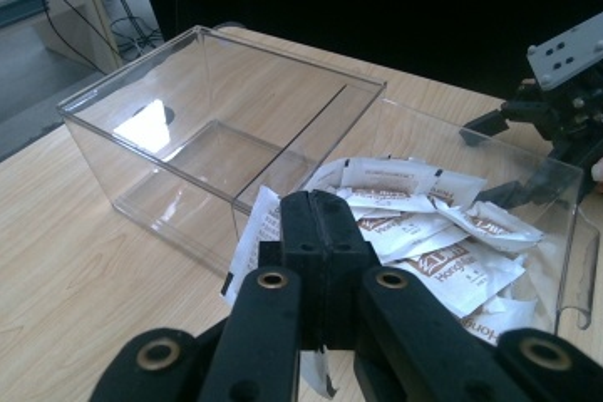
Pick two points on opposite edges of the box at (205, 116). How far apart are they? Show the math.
Actual size ≈ 19.0 cm
Edge pixels: (122, 211), (267, 47)
Size in pixels = √((267 - 122)² + (211 - 47)²) = 219 px
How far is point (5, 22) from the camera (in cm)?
126.1
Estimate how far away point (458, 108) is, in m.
0.43
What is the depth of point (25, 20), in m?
1.31
